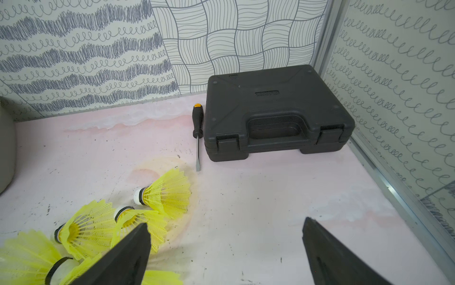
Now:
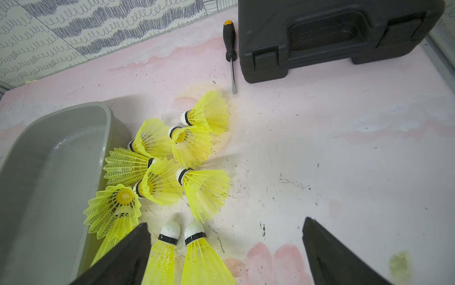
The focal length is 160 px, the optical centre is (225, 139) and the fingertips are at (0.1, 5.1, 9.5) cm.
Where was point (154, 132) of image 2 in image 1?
[96, 214]
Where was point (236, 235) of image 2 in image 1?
out of view
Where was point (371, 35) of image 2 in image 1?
[310, 135]
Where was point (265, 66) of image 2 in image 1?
[227, 149]
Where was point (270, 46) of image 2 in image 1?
[232, 134]
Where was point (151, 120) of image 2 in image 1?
[95, 202]
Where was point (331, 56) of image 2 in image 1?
[283, 146]
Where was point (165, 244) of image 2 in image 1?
out of view
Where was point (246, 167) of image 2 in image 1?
[203, 263]
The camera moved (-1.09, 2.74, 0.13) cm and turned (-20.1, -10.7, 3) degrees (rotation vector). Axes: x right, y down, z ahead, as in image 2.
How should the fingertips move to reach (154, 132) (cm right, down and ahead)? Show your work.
Match in image 1: (96, 214)
Lens distortion: small, but non-square pixels can throw off triangulation
Estimated depth ≈ 24.5 cm
Right of the camera = (x - centre x) × depth / focal length = (154 - 225) × 24.5 / 160 = -10.9 cm
Down from the camera = (y - centre y) × depth / focal length = (132 - 139) × 24.5 / 160 = -1.1 cm
From the fingertips = (right, down, depth) - fingertips = (-10.9, -1.1, 24.5) - (0.1, 5.1, 9.5) = (-11.0, -6.2, 15.0) cm
Between the fingers? no
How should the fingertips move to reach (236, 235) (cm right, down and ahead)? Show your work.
Match in image 1: out of view, so can't triangulate
Estimated depth ≈ 20.6 cm
Right of the camera ≈ 1.4 cm
Down from the camera ≈ 11.6 cm
From the fingertips = (right, down, depth) - fingertips = (1.4, 11.6, 20.6) - (0.1, 5.1, 9.5) = (1.3, 6.5, 11.1) cm
Between the fingers? no
